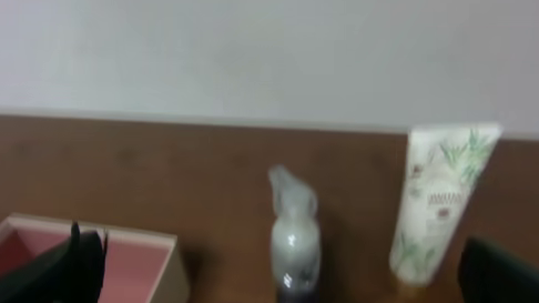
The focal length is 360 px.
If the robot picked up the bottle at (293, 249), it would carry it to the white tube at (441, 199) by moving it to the right in the frame.
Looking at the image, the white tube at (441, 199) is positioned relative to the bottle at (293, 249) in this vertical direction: up.
